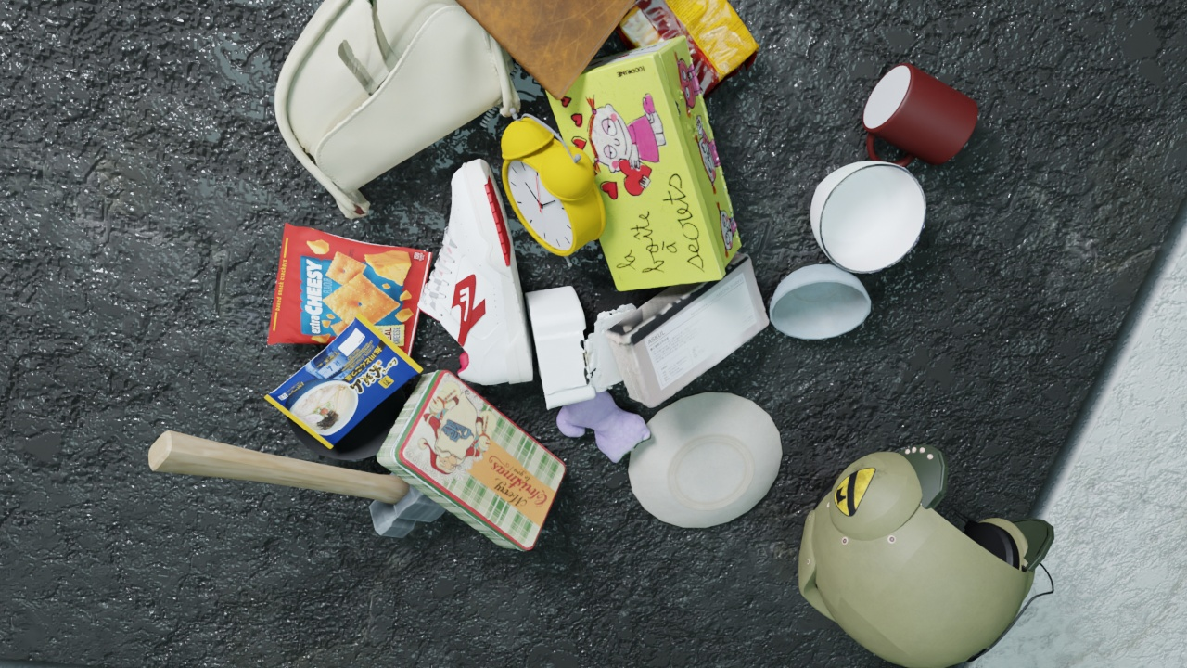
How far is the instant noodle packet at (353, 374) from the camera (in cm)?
86.0
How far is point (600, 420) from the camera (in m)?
0.956
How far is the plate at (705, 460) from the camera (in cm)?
101.8
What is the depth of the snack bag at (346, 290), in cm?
87.4
